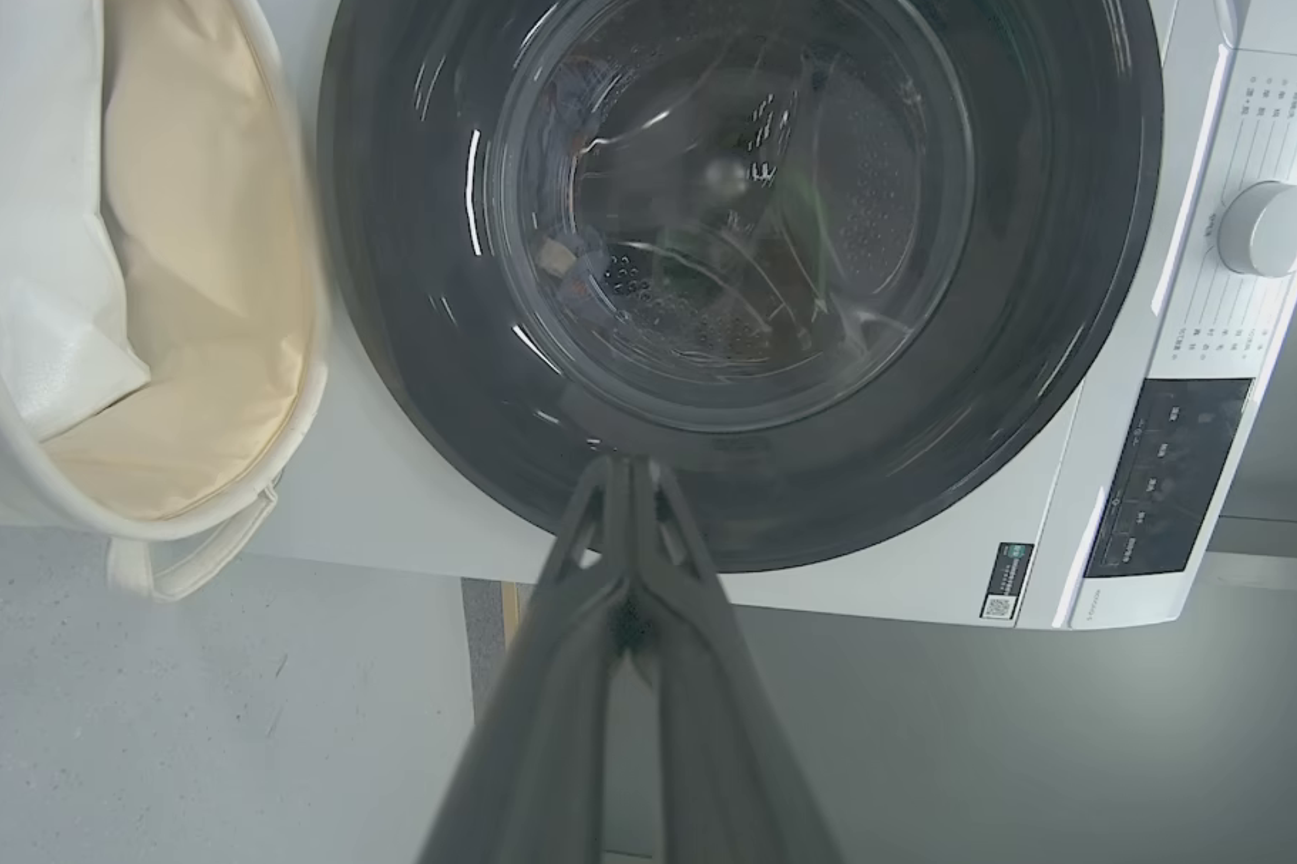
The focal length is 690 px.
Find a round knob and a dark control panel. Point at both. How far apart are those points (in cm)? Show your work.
Round knob: at (1266, 227), depth ≈ 37.9 cm
Dark control panel: at (1163, 473), depth ≈ 46.4 cm
Gap across the image ≈ 14.8 cm
Depth gap = 46.4 - 37.9 = 8.5 cm
Straight-line distance = √(gap across the image² + depth gap²) = √(14.8² + 8.5²) = 17.1 cm
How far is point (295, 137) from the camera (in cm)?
43.2
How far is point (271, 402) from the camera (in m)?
0.447
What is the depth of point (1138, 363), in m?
0.430
